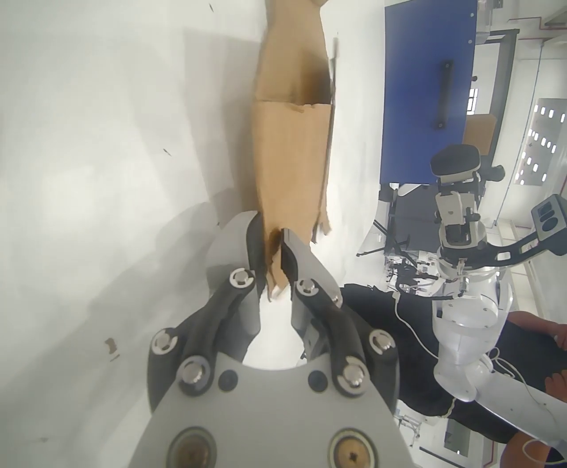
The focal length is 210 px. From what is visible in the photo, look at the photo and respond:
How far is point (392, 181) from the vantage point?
1.869 ft

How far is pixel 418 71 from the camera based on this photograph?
0.432 meters

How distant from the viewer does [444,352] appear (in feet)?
1.415

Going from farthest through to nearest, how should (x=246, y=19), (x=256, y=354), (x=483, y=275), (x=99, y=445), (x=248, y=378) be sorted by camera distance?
(x=483, y=275) > (x=256, y=354) > (x=246, y=19) > (x=99, y=445) > (x=248, y=378)

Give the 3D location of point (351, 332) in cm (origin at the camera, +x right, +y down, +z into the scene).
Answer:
(2.6, 3.5, 7.3)

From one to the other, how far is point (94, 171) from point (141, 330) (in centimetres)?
7.5

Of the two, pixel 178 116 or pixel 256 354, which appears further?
pixel 256 354

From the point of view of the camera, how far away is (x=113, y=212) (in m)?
0.084

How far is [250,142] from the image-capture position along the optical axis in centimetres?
13.9

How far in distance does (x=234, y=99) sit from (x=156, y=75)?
46 millimetres

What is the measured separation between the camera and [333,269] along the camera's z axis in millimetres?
323

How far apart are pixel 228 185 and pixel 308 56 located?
0.124 metres

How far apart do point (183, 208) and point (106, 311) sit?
2.24 inches

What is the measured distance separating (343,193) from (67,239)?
0.947ft

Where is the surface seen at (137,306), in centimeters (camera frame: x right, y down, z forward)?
(-6.5, 3.4, 9.7)

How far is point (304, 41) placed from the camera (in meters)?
0.153

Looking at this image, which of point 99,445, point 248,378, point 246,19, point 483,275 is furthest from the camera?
point 483,275

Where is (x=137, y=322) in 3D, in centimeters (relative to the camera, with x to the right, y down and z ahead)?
(-6.6, 4.2, 9.8)

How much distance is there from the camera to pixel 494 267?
0.900 feet

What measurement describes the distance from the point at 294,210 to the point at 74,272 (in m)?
0.125

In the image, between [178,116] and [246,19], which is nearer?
[178,116]

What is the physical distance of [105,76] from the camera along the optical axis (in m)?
0.073

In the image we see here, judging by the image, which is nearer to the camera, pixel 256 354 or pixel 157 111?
pixel 157 111
